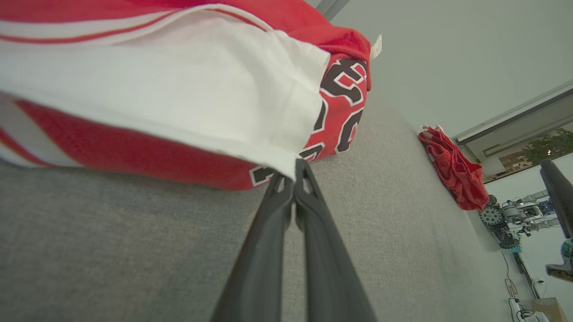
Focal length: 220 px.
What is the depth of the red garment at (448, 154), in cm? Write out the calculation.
Real size ≈ 18.8 cm
Edge pixels: (429, 127), (484, 206)
Size in the image = √((484 − 429)² + (206 − 127)²) = 96 px
Distance = focal length × real size ÷ size in the image = 220 × 18.8 ÷ 96 = 43.1 cm
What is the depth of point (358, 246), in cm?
17.2
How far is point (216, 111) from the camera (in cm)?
9.5
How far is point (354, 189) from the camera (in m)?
0.196
